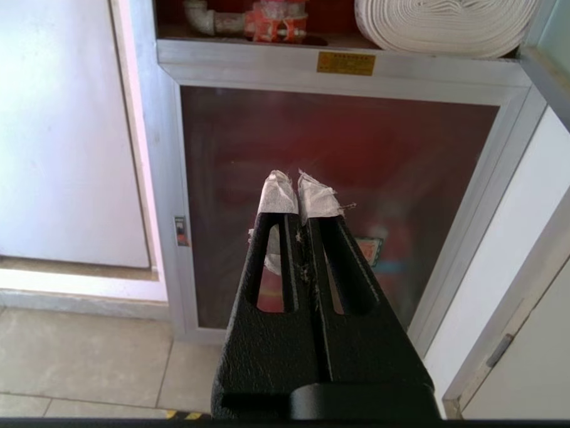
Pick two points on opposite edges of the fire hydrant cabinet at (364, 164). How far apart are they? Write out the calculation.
Real span ≈ 70.2 cm
Edge pixels: (148, 164), (517, 164)
Span in the image = 517 - 148 = 369 px
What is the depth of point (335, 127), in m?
0.747
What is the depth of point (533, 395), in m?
0.767
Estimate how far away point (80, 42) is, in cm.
89.9
